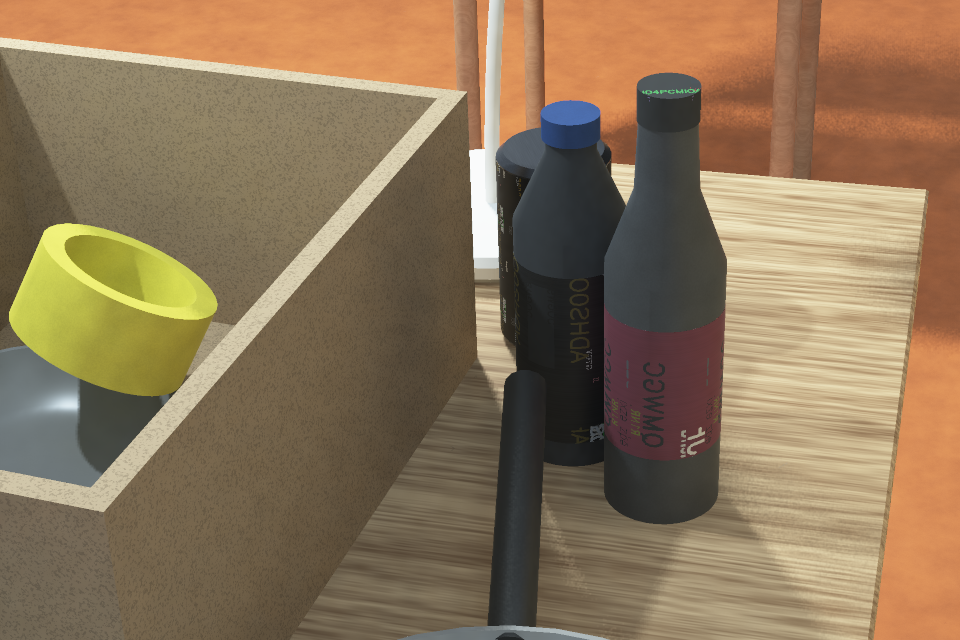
[request] Any idea how far the surface at 13,311 is from the bottle near 664,321?
a) 35 cm
b) 18 cm
[reply] a)
[request] I want the one farther from the camera, the surface at 935,339 or the bottle near 664,321.
a) the bottle near 664,321
b) the surface at 935,339
[reply] b)
[request] Please determine how far apart the surface at 340,130 and the surface at 52,214 are.
a) 21 cm
b) 205 cm
c) 45 cm
d) 96 cm
[reply] a)
[request] Checking: how far is the surface at 532,562 from my camera right now?
a) 88 cm
b) 142 cm
c) 230 cm
[reply] a)
[request] Distance from the surface at 574,500 to the surface at 935,339?
a) 140 cm
b) 75 cm
[reply] a)
